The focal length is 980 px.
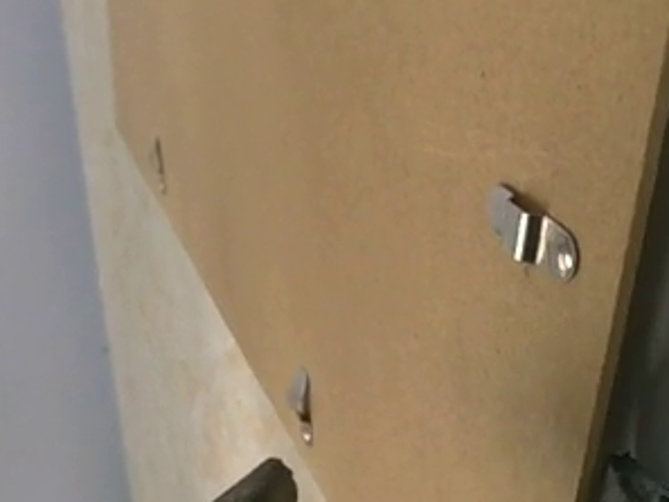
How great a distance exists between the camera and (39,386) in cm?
87.8

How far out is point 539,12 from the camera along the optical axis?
139 mm

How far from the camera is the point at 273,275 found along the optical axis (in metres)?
0.281

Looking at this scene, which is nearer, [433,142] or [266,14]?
[433,142]

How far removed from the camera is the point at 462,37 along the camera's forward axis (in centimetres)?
16.0

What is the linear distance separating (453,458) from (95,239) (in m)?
0.703

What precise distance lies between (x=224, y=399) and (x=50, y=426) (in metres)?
0.476

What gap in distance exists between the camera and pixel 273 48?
25.7cm

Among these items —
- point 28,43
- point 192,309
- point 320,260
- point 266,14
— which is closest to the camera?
point 320,260

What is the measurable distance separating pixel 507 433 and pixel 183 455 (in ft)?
1.466

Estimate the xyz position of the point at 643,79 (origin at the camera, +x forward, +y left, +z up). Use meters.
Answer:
(0.118, -0.038, 0.021)

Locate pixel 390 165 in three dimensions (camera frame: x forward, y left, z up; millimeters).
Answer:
(193, -12, 17)

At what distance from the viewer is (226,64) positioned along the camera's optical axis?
303 millimetres

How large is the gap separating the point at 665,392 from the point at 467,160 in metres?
0.050

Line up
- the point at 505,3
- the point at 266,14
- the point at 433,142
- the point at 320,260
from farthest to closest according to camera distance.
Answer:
the point at 266,14 > the point at 320,260 > the point at 433,142 > the point at 505,3

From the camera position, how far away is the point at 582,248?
0.439ft

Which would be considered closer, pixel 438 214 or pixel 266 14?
pixel 438 214

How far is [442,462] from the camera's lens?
184 millimetres

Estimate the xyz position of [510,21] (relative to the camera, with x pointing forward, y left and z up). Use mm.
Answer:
(147, -27, 34)

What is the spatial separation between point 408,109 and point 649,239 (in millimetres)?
55

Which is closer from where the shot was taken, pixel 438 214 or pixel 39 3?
pixel 438 214

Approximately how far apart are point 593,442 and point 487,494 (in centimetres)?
3.5

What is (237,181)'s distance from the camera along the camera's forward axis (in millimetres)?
308
